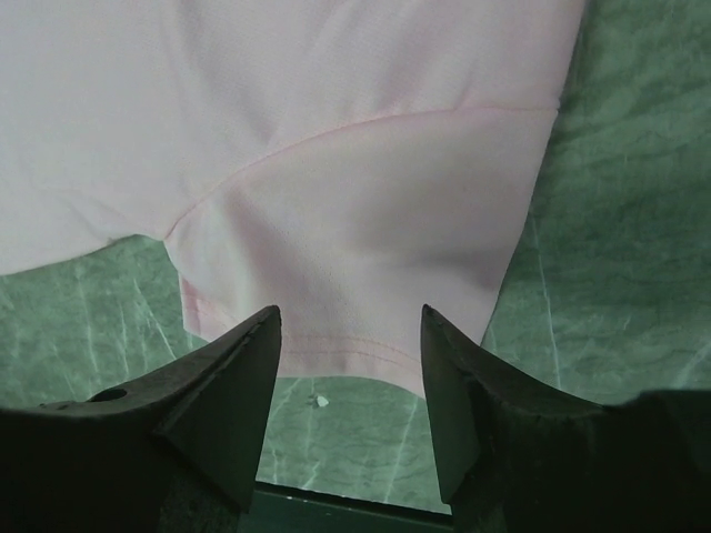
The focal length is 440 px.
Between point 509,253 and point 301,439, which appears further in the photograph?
point 301,439

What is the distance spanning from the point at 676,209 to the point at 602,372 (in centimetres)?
6.7

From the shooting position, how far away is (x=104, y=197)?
0.219 m

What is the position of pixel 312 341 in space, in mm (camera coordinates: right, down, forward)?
(-25, 37, 211)

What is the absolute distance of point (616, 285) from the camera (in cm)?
15.2

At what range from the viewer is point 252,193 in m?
0.188

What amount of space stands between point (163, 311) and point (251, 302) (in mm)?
64

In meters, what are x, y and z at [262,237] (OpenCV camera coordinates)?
(-0.046, -0.012, 0.196)

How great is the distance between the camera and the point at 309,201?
7.07 inches

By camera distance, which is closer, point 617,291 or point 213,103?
point 617,291

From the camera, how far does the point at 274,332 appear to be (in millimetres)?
139

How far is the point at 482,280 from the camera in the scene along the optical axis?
0.168 metres

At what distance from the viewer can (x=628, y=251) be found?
0.145m

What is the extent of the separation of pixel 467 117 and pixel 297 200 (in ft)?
0.248

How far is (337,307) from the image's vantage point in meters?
0.198

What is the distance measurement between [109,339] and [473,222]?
0.238m

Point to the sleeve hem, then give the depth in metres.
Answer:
(344, 356), 0.208 metres

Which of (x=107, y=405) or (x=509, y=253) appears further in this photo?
(x=509, y=253)
